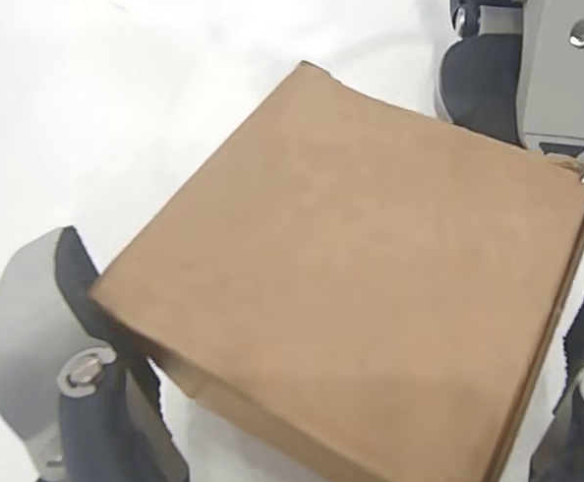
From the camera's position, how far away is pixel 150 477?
0.075 metres

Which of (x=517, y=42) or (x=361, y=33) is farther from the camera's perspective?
(x=361, y=33)

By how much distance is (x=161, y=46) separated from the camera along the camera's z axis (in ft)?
0.869

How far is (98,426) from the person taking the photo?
3.06 inches

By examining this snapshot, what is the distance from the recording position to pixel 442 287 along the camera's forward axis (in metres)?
0.091

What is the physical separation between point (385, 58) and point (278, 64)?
5.8 centimetres

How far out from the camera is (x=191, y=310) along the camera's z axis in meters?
0.093

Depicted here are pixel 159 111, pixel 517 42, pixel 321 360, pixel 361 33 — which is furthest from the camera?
pixel 361 33

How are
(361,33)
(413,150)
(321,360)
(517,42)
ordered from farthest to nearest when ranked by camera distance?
(361,33)
(517,42)
(413,150)
(321,360)

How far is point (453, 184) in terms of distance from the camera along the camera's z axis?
0.103m

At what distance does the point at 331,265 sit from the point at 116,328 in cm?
4.4

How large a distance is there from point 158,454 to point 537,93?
10.4 centimetres

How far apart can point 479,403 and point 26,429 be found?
81mm

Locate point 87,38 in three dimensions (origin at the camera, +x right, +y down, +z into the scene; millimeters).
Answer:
(-113, -112, 273)

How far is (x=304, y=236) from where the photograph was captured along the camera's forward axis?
100 mm

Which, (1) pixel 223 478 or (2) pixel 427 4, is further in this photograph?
(2) pixel 427 4

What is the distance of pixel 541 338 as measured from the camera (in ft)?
0.280

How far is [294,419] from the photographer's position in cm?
8.2

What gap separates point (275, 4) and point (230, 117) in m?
0.095

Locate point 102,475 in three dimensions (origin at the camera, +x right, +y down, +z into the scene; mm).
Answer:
(-28, 34, 72)

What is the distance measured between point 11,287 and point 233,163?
0.051 meters

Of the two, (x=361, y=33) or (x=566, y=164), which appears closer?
(x=566, y=164)

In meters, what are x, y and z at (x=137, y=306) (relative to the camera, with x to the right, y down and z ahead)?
(-0.029, 0.013, 0.094)
